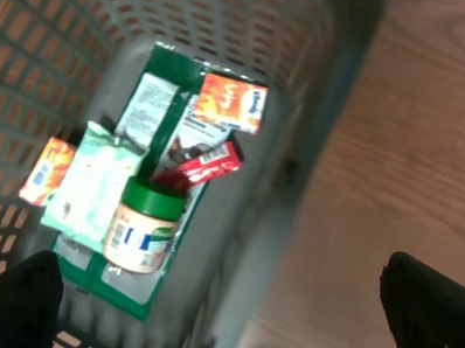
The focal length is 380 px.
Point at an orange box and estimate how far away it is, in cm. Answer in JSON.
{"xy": [229, 106], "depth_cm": 43.7}
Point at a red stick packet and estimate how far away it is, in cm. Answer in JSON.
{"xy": [219, 161], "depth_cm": 43.1}
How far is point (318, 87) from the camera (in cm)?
23.1
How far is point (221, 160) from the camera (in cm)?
43.1
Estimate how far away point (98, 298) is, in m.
0.44
